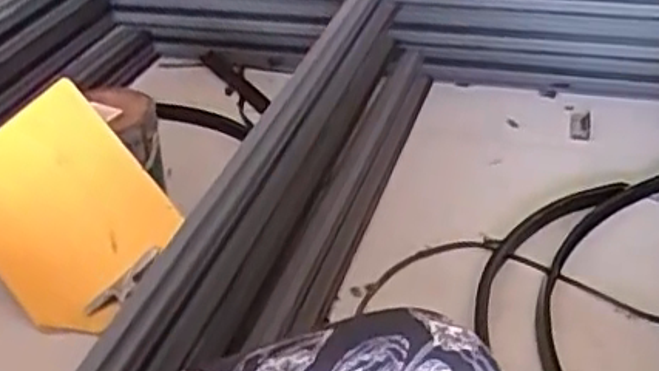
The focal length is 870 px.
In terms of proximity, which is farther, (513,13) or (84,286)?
(513,13)

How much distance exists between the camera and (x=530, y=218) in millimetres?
1231

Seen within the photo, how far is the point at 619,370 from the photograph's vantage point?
3.324 feet

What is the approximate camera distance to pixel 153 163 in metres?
1.219

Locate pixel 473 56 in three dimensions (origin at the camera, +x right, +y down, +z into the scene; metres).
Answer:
(0.275, -0.247, 1.671)

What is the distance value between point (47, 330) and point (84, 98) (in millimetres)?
325

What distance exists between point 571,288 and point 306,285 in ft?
1.168

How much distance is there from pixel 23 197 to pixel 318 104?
62.8 centimetres

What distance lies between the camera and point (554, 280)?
112.8 cm

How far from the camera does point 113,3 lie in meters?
1.850

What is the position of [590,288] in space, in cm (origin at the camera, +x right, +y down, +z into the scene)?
(33.3, 13.1, 110.8)

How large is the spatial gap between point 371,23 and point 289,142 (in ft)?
1.170

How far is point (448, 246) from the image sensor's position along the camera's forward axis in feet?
4.008

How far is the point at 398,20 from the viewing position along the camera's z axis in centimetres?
170.0

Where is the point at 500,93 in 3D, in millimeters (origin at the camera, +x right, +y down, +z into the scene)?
(328, -176, 1669)

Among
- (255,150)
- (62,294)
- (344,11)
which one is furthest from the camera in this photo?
(344,11)

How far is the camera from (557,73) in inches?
64.67

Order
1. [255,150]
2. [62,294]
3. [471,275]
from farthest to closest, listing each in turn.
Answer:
[255,150] → [471,275] → [62,294]

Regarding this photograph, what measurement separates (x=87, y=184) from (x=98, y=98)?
0.166m

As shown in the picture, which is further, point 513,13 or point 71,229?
point 513,13

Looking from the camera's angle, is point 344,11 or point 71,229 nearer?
point 71,229

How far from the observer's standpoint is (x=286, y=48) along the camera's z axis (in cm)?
178.5

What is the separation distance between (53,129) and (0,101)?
0.348 m
